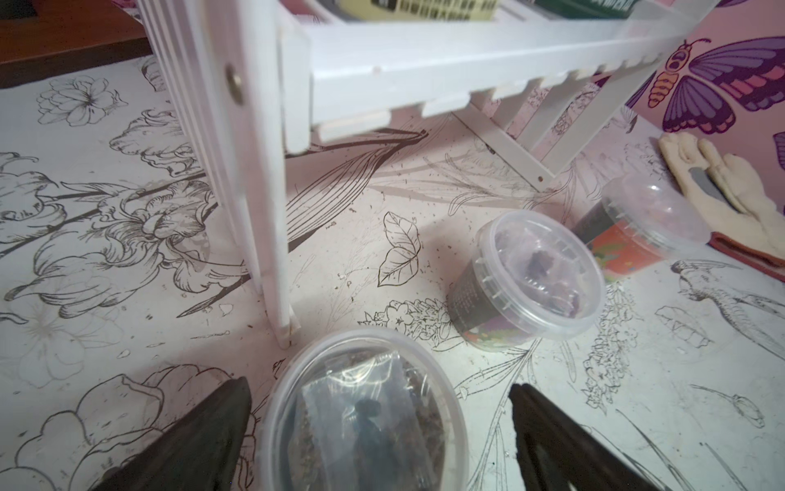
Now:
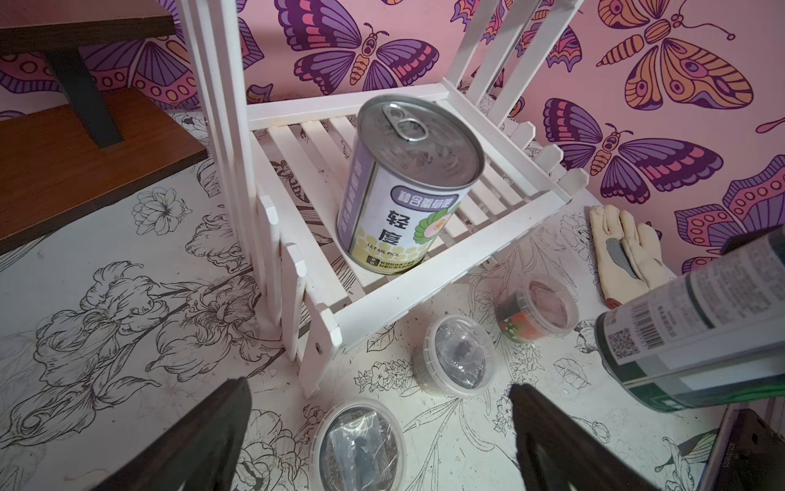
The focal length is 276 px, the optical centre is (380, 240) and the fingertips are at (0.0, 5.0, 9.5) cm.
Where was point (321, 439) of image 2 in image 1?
[282, 399]
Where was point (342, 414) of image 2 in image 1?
[330, 355]
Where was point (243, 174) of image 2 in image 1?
out of view
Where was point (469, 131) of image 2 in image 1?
out of view
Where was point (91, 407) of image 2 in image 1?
out of view
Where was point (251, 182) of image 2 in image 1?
out of view
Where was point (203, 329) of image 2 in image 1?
[118, 245]
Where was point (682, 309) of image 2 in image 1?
out of view
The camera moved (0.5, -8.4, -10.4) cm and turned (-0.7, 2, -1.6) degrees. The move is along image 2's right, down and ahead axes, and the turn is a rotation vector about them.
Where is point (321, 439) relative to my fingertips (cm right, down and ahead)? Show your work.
Match in image 1: (282, 399)
Lens distortion: small
Corrected for the turn = (282, 399) rotated by (0.7, -2, 1.6) degrees = (267, 394)
Parallax in x = 267 − 321 = -54 px
Pixels from centre = 267 − 380 = -113 px
Depth = (focal length × move right − pixels from centre × move ahead) ÷ parallax = (276 × 0.5 − (-113) × (-10.4)) ÷ (-54) = (138 − 1175.2) ÷ (-54) = -1037.2 ÷ (-54) = 19.2 cm
Right of the camera ≈ -4.1 cm
Down from the camera ≈ 13.0 cm
From the fingertips = (right, down, depth) − fingertips = (-4.1, 13.0, 19.2) − (0.0, 5.0, 9.5) = (-4.1, 8.0, 9.7) cm
Between the fingers? no
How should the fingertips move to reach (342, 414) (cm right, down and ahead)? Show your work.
Match in image 1: (330, 355)
Lens distortion: small, but non-square pixels can throw off triangulation
Depth ≈ 20.4 cm
Right of the camera ≈ -2.8 cm
Down from the camera ≈ 12.1 cm
From the fingertips = (right, down, depth) − fingertips = (-2.8, 12.1, 20.4) − (0.0, 5.0, 9.5) = (-2.8, 7.1, 10.9) cm
Between the fingers? no
